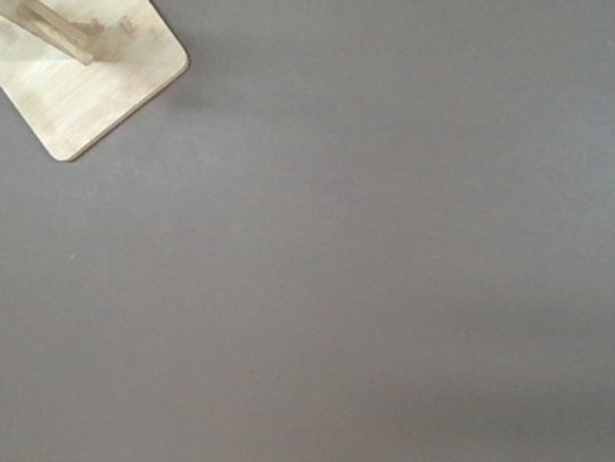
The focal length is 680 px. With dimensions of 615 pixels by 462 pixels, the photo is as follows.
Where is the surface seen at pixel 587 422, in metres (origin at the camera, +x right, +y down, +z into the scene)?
(0.268, 0.183, 0.639)

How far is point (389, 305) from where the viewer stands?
645 mm

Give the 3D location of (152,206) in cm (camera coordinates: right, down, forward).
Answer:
(-15.0, -2.3, 65.2)

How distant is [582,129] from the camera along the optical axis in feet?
2.08

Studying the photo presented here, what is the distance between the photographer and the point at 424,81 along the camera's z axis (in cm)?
64.0

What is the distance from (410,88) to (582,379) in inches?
12.51

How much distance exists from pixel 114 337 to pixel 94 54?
0.27 m

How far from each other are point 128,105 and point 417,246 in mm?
302

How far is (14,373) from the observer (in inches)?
25.99

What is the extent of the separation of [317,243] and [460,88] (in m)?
0.19

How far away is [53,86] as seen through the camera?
645mm

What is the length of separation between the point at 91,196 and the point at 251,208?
157mm

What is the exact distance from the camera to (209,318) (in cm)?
65.2

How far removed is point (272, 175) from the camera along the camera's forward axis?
0.65m

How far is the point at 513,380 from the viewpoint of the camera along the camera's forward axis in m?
0.64

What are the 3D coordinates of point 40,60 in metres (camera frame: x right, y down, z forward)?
(-0.252, -0.160, 0.645)

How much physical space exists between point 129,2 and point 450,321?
1.384 feet

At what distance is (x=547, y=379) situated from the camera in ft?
2.10
